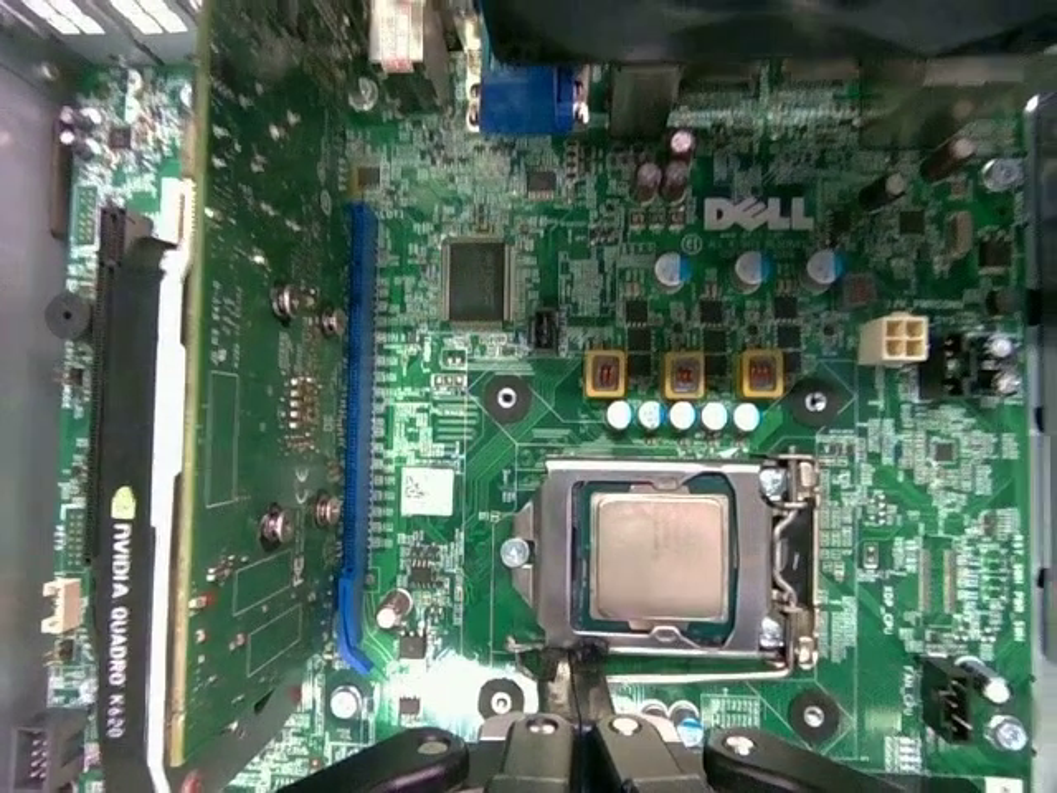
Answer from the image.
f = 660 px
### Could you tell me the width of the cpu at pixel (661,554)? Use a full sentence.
Measured across, the cpu at pixel (661,554) comes to 0.032 meters.

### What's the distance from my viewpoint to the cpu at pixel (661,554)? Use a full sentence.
Judging by eye, the cpu at pixel (661,554) is 0.155 meters from the camera.

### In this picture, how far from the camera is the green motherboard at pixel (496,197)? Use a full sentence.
In this image, the depth of the green motherboard at pixel (496,197) is roughly 0.167 meters.

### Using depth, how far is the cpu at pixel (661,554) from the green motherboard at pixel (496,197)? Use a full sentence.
Taking depth into account, the cpu at pixel (661,554) and the green motherboard at pixel (496,197) are 0.097 meters apart.

